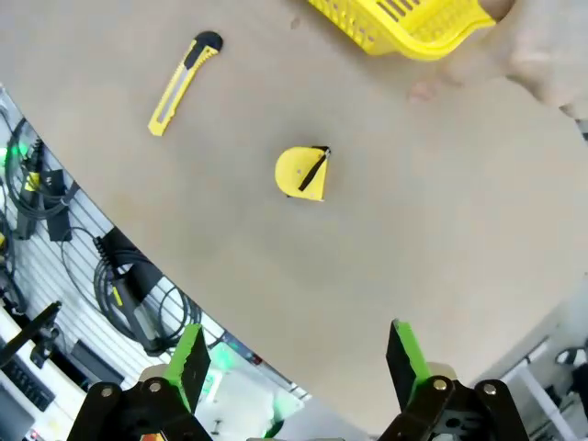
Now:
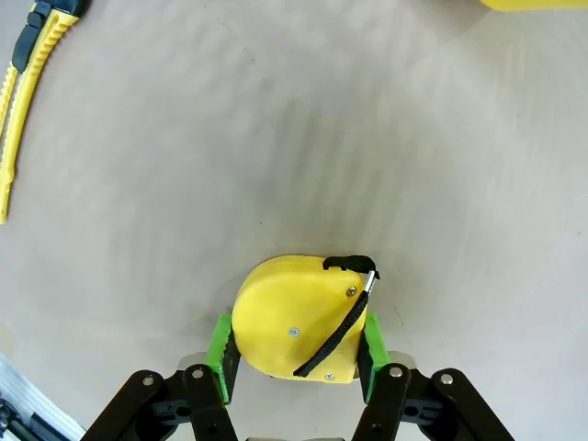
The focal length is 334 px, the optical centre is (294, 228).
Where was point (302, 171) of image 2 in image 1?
[304, 115]
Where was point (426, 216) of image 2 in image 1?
[350, 132]
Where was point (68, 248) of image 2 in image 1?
[200, 147]
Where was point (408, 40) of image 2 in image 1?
[341, 70]
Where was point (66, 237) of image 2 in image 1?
[200, 142]
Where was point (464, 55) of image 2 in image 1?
[363, 73]
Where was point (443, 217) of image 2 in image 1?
[357, 132]
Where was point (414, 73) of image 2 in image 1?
[343, 81]
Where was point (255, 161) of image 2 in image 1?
[288, 111]
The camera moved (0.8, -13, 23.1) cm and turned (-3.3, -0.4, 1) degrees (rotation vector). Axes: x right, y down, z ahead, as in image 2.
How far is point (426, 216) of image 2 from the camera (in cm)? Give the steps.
Same point in image 1: (350, 132)
Lens distortion: too large to triangulate
Depth ≈ 13.8 cm
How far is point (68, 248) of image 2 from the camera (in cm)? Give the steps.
Same point in image 1: (200, 147)
Lens distortion: too large to triangulate
Depth ≈ 15.2 cm
